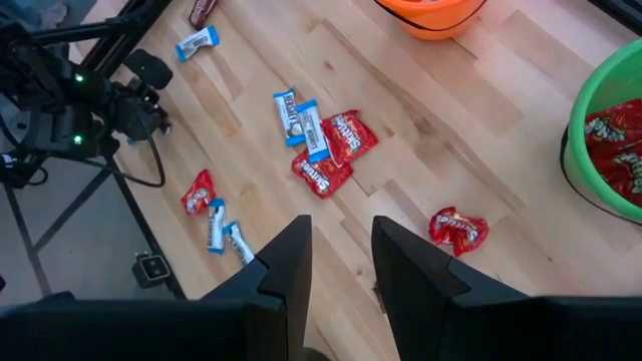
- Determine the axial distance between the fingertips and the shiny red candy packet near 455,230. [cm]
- 26.0 cm
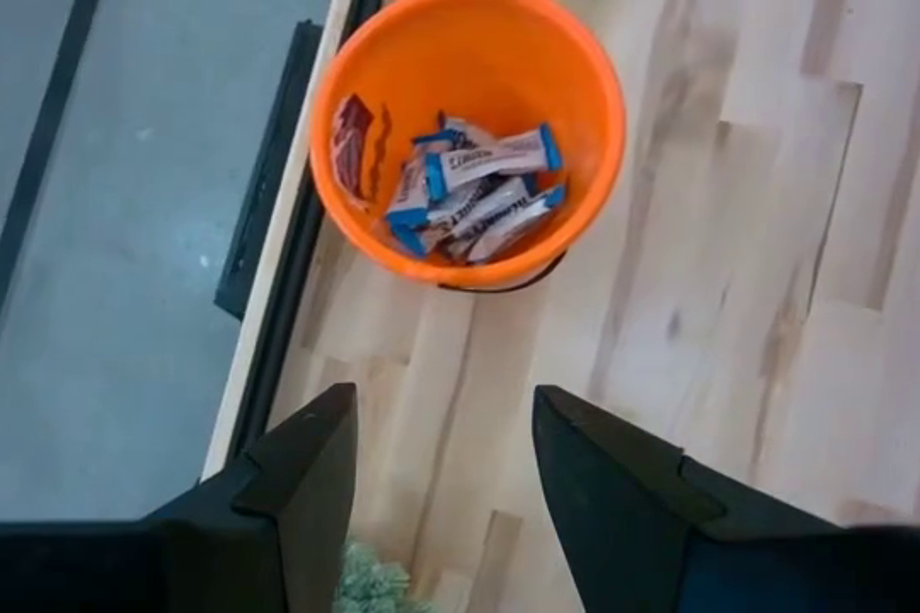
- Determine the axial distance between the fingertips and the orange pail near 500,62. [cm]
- 28.4 cm
